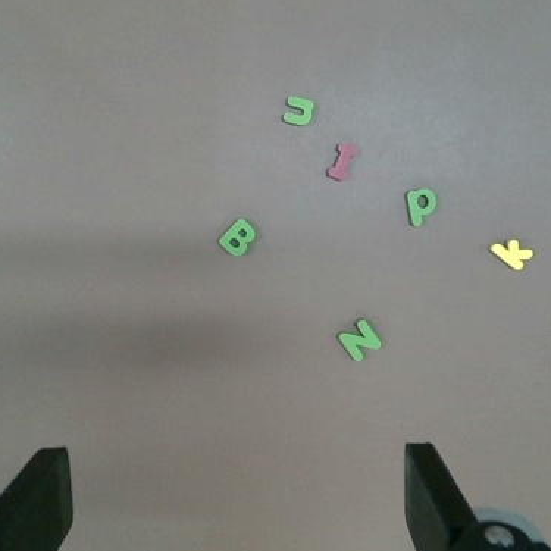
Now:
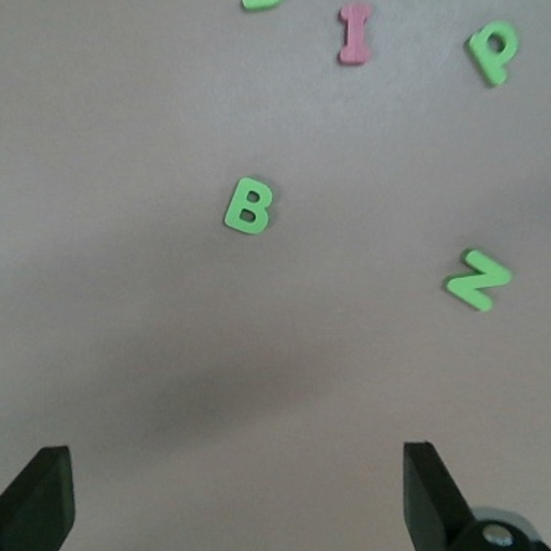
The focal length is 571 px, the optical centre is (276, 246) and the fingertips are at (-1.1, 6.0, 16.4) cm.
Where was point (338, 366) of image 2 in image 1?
[253, 360]
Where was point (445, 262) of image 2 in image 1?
[344, 321]
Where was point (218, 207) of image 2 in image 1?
[218, 231]
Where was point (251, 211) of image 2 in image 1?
[238, 241]
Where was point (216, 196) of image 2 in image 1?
[220, 223]
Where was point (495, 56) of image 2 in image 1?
[420, 208]
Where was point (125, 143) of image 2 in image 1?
[178, 169]
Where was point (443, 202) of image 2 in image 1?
[356, 283]
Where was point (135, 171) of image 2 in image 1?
[177, 188]
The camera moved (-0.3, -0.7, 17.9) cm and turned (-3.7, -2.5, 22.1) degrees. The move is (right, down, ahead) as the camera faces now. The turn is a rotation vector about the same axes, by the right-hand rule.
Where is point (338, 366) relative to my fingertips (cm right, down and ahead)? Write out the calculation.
Match in image 1: (253, 360)
Lens distortion: small
Without the rotation = (253, 360) rotated by (3.7, 2.5, -22.1) degrees = (315, 319)
Shift in y = 319 − 366 = -47 px
Pixels from centre = 319 − 246 = 73 px
Depth = (focal length × move down − pixels from centre × move ahead) / shift = (571 × (-0.7) − 73 × 17.9) / (-47) = (-399.7 − 1306.7) / (-47) = -1706.4 / (-47) = 36.3 cm
Right of the camera = (x − centre x) × depth / focal length = (338 − 276) × 36.3 / 571 = 3.9 cm
Down from the camera = (y − centre y) × depth / focal length = (366 − 246) × 36.3 / 571 = 7.6 cm
Offset = (right, down, depth) − fingertips = (3.9, 7.6, 36.3) − (-1.1, 6.0, 16.4) = (5.0, 1.6, 19.9) cm
Would the fingertips close on that exact spot? no
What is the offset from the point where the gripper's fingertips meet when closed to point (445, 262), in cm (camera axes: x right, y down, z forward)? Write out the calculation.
Match in image 1: (344, 321)
Lens distortion: small
Without the rotation = (344, 321) rotated by (3.7, 2.5, -22.1) degrees = (385, 249)
Shift in x = 385 − 445 = -60 px
Pixels from centre = 385 − 276 = 109 px
Depth = (focal length × move right − pixels from centre × move ahead) / shift = (571 × (-0.3) − 109 × 17.9) / (-60) = (-171.3 − 1951.1) / (-60) = -2122.4 / (-60) = 35.4 cm
Right of the camera = (x − centre x) × depth / focal length = (445 − 276) × 35.4 / 571 = 10.5 cm
Down from the camera = (y − centre y) × depth / focal length = (262 − 246) × 35.4 / 571 = 1.0 cm
Offset = (right, down, depth) − fingertips = (10.5, 1.0, 35.4) − (-1.1, 6.0, 16.4) = (11.6, -5.0, 19.0) cm
Would the fingertips close on that exact spot? no
